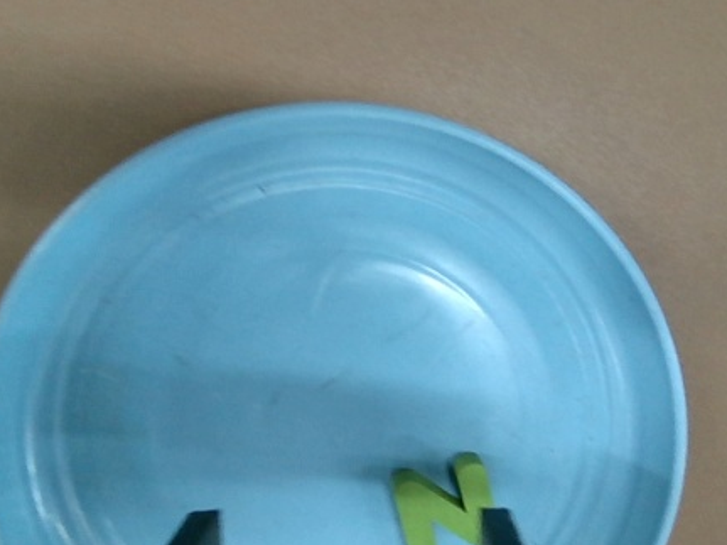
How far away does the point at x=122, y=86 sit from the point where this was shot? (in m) Looks like 0.187 metres.
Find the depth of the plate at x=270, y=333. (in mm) Maybe 193 millimetres.
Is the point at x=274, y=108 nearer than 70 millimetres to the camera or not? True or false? False
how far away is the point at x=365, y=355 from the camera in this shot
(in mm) Close to 195 millimetres.
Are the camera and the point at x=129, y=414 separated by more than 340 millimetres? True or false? False
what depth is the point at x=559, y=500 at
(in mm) Somewhere near 198 millimetres.
